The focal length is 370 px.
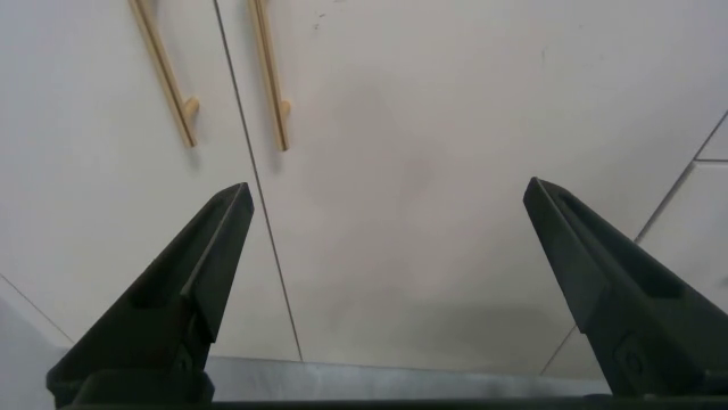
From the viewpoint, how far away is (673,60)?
25.9 cm

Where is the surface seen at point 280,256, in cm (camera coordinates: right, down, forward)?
(-9.6, 5.6, 42.8)

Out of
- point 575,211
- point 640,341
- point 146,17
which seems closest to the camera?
point 640,341

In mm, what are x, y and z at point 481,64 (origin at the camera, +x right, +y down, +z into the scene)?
(87, -105, 266)

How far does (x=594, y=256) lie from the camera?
9.0 centimetres

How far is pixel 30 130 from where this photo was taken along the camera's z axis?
1.052ft

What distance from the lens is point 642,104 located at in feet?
0.922

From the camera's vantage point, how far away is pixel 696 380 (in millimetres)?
61

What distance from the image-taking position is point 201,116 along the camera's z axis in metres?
0.306

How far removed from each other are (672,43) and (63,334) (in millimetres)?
827

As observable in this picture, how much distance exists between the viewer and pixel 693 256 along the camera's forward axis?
1.328 ft

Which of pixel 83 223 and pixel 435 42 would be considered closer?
pixel 435 42

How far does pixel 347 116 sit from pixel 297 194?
99 mm

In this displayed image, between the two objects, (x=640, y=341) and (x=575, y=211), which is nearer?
(x=640, y=341)

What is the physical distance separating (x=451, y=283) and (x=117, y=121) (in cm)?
38.3

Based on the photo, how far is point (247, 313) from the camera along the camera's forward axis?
51.8 cm

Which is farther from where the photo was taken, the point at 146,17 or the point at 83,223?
the point at 83,223

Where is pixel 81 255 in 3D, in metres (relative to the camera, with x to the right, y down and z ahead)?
(-0.340, 0.057, 0.437)

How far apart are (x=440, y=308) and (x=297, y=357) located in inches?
10.57

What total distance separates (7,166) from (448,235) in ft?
1.449

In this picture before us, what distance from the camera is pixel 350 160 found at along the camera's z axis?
0.328 metres

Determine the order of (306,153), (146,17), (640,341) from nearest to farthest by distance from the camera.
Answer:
(640,341)
(146,17)
(306,153)

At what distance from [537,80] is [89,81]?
348mm
